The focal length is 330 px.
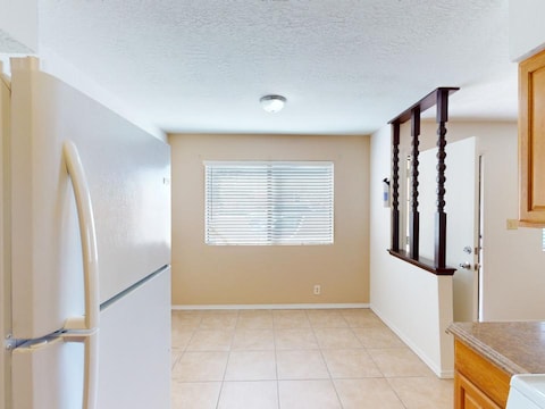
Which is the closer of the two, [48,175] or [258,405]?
[48,175]

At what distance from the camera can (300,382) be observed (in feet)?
8.69

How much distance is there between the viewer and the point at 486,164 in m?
3.53

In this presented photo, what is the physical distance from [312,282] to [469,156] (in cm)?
247

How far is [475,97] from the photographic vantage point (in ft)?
9.52

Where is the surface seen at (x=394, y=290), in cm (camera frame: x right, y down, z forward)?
(133, 93, 362)

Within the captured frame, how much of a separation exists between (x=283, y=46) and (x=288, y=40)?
7cm

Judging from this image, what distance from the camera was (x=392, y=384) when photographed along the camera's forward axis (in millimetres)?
2610

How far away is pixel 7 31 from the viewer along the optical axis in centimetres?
134

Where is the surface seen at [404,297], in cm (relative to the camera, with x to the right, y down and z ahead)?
(133, 93, 336)

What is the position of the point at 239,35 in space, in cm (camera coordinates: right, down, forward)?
(-18, -93, 183)

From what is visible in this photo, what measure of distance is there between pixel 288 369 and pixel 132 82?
264 cm

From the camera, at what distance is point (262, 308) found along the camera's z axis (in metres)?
4.42

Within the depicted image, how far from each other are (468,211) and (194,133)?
3.25 metres

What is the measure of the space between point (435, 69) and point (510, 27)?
702 mm

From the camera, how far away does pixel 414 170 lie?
10.5 feet

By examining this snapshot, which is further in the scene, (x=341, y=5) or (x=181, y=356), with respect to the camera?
(x=181, y=356)

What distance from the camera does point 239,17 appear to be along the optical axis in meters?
1.66

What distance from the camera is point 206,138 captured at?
4418 millimetres

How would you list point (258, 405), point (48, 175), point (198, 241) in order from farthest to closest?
1. point (198, 241)
2. point (258, 405)
3. point (48, 175)

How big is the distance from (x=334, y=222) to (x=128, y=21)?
11.2 ft

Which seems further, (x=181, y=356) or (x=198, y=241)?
(x=198, y=241)

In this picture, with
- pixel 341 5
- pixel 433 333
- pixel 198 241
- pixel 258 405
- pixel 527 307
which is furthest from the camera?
pixel 198 241
